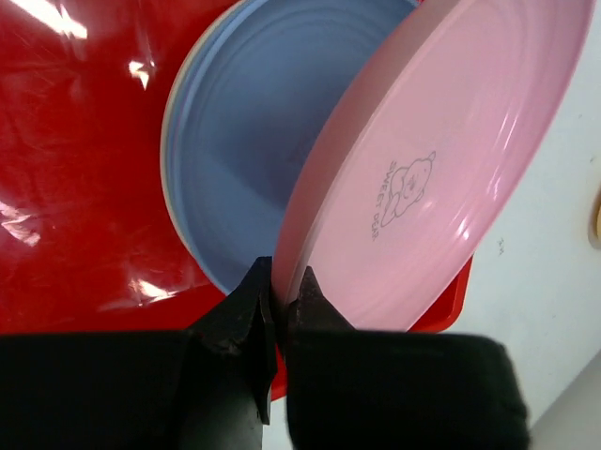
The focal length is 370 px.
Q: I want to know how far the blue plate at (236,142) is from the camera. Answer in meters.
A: Approx. 0.213 meters.
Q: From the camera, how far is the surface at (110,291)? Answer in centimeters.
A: Approx. 25.7 centimeters.
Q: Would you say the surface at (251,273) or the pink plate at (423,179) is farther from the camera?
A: The pink plate at (423,179).
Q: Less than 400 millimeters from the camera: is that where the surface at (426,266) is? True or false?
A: True.
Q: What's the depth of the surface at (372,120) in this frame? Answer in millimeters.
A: Approx. 87 millimeters.
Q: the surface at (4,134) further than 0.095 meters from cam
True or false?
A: True.
